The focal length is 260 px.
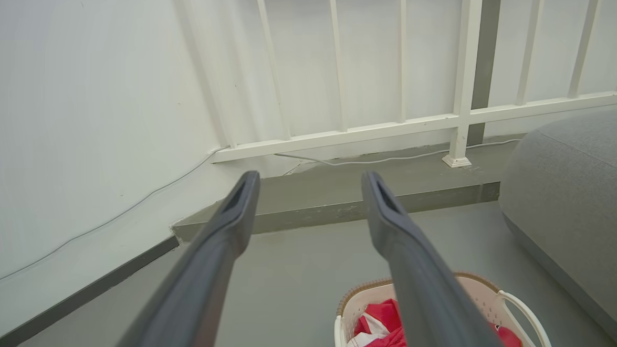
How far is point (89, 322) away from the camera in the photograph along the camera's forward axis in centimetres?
64.5

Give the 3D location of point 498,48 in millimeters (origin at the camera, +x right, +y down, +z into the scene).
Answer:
(707, -464, 934)

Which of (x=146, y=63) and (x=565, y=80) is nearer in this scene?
(x=146, y=63)

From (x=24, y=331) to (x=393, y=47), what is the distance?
4.641 feet

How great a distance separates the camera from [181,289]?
0.061m

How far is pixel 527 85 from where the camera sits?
2.671ft

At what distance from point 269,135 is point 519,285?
2.856 ft

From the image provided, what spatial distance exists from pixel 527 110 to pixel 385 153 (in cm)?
49.0

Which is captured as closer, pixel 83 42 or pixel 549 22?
pixel 83 42

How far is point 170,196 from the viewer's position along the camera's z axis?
31.83 inches

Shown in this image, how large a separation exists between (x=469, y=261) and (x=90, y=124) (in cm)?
100.7

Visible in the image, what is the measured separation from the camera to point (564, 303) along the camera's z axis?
509mm

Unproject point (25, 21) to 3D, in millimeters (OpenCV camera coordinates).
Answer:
(-590, -316, 469)

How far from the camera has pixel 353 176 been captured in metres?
0.955

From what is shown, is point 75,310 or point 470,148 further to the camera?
point 470,148

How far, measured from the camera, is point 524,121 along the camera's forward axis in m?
1.044

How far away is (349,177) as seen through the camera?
0.951 m

